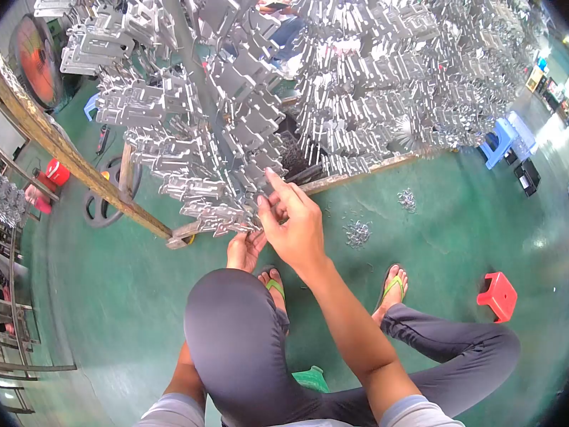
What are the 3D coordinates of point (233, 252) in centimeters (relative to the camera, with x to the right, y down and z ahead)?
(-11.7, 9.0, 49.4)

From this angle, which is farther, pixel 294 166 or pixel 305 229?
pixel 294 166

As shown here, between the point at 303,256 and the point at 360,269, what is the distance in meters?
0.541

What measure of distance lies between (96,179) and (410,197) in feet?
3.610

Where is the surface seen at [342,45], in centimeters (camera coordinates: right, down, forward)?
(13.7, -38.7, 38.4)

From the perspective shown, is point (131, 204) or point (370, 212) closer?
point (131, 204)

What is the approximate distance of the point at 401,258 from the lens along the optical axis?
75.7cm

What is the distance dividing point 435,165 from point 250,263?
3.440 feet

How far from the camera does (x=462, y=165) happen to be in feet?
3.123

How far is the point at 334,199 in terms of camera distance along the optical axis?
0.877 meters

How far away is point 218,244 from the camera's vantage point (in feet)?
2.729

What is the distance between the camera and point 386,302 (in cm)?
62.8

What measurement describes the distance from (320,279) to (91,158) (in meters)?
1.619

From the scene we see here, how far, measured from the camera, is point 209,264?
788 millimetres

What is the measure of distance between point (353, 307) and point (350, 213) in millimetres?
578

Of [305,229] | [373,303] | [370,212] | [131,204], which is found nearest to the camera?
[305,229]

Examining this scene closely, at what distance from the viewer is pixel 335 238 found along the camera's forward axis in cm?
80.5

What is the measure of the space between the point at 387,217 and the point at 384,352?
2.116 feet

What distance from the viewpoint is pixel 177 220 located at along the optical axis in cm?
94.9

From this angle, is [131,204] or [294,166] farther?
[294,166]

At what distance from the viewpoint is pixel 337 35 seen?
0.350 metres

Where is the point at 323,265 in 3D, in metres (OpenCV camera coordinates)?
(0.058, 0.076, 0.315)

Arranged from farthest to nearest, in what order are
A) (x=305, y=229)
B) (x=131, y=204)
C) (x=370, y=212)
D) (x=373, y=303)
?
(x=370, y=212) > (x=373, y=303) > (x=131, y=204) > (x=305, y=229)
